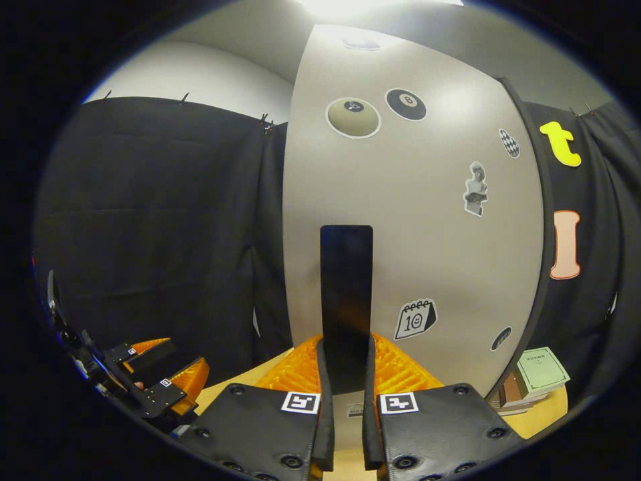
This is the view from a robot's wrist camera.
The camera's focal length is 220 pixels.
> Which sits closer to the camera, the surface at 201,181 or the surface at 399,315, in this frame?
The surface at 399,315
> Which one is closer up, the surface at 321,345 or the surface at 454,131?
The surface at 321,345
> What's the length of the vector from the surface at 433,206 to the surface at 258,199?
72.2 cm
> How far apart are the surface at 454,131 and the surface at 179,207 in real space, point to point?
83.3 cm
> How far is the surface at 201,181 away from the surface at 399,315?
82.8 cm
> What's the z-distance of the surface at 179,207 from the camera?
66.0 cm
> The surface at 433,206 nearer to the lens than the surface at 258,199? Answer yes or no.
Yes
